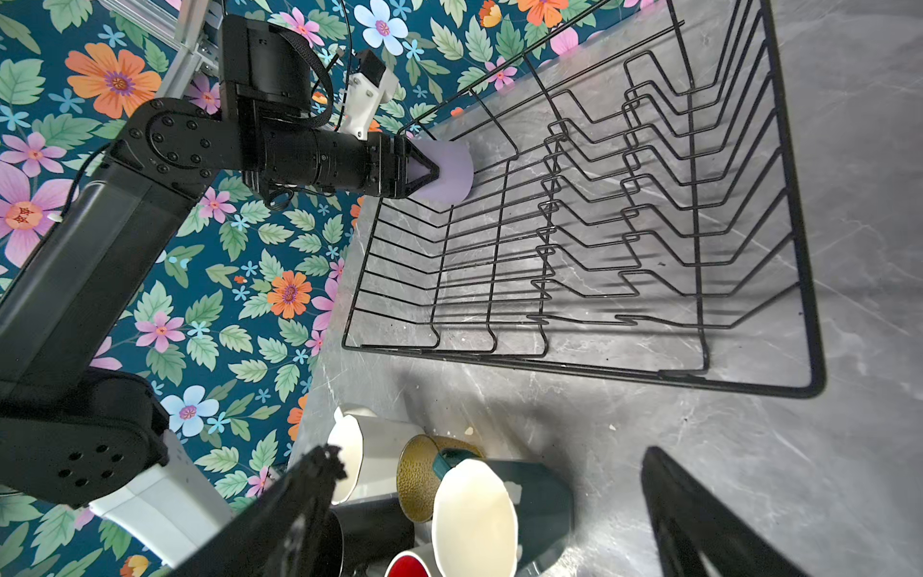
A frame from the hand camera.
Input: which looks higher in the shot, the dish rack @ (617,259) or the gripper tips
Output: the dish rack @ (617,259)
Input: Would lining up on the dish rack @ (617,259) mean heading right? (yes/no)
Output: yes
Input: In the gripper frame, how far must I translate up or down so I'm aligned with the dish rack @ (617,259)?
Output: 5.0 cm down
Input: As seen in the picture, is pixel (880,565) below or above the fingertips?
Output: below
